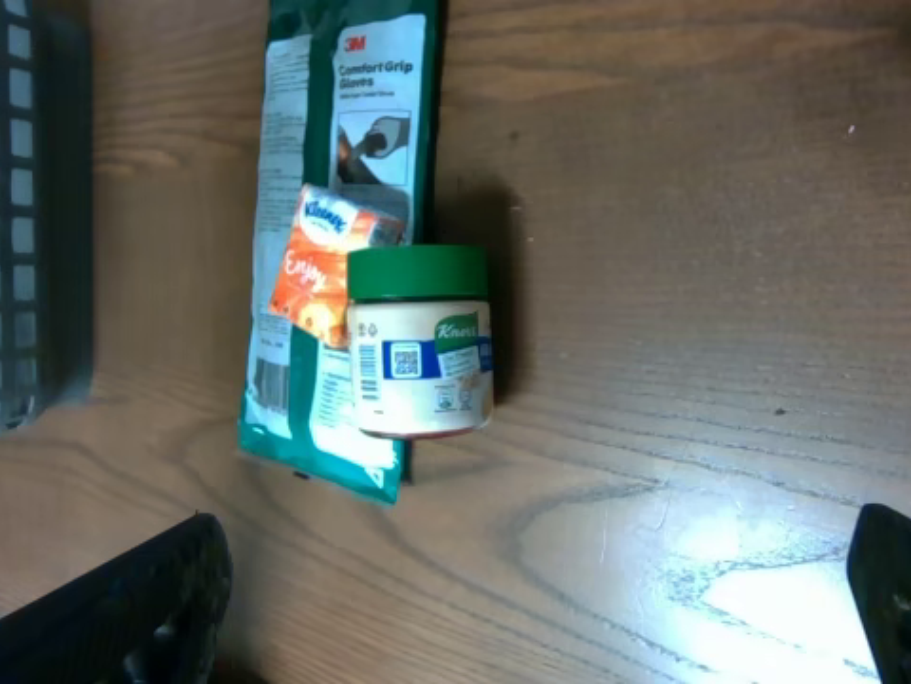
1. Please give the three-axis offset from the jaws to the package at 353,48. Report lengths in inches. Reply in plain English.
It's 3.8 inches left, 3.0 inches up and 11.7 inches forward.
2. If the hand keeps moving straight where it points, how far until the fingertips are level with the jar at 416,285? Report lengths in inches. Reply in plain English.
That'd be 7.0 inches.
3. The jar at 416,285 — left of the gripper or not? (yes/no)
yes
